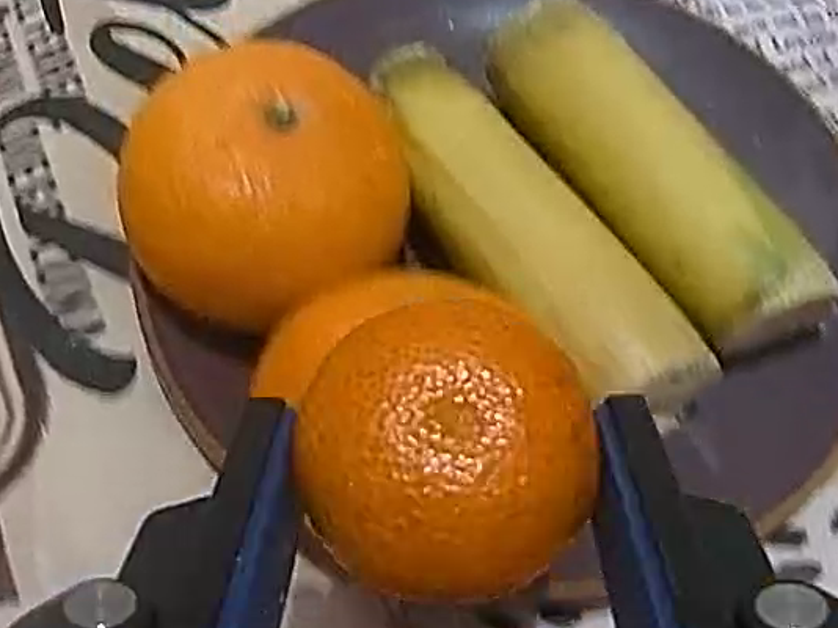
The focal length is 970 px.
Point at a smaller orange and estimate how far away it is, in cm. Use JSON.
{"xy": [444, 445], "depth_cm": 10.1}
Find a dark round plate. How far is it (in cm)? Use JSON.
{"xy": [766, 430], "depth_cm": 21.3}
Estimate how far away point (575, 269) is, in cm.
20.9
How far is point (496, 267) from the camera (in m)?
0.215
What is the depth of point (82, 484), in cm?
19.3
